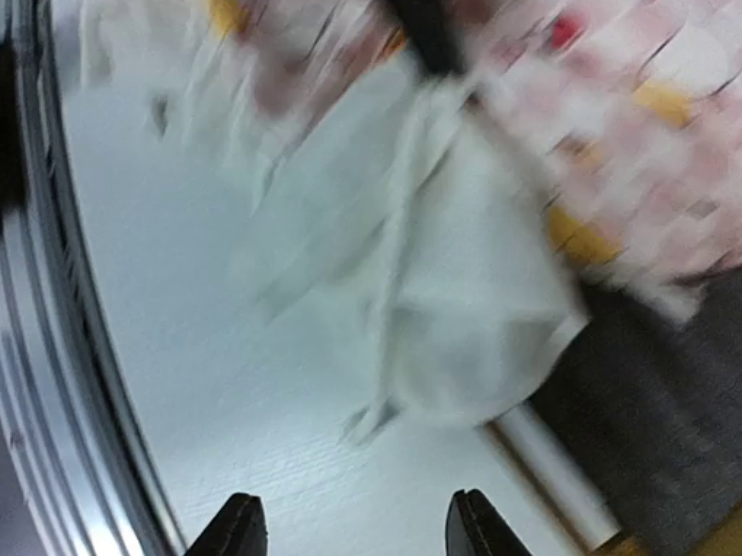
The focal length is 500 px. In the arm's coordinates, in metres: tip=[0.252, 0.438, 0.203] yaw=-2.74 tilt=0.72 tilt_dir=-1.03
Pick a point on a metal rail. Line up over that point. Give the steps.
Metal rail: at (24, 348)
Going straight down, the gripper lands at: (398, 431)
Gap right in the image ≈ -0.289 m
Gap up in the image ≈ 0.048 m
Image right, in the arm's axes = (cos(yaw), sin(yaw)) = (cos(-2.74), sin(-2.74)) = (-0.920, -0.391)
Image up, in the arm's axes = (-sin(yaw), cos(yaw)) = (0.391, -0.920)
Move = gap right × image right + gap up × image up = -0.289 × (-0.920, -0.391) + 0.048 × (0.391, -0.920) = (0.285, 0.069) m
New position = tip + move = (0.252, 0.438) + (0.285, 0.069) = (0.537, 0.507) m
Distance to move = √(0.285² + 0.069²) = 0.293 m
Lined up before the move (within 0.02 m)? 0.293 ≥ 0.02, so no
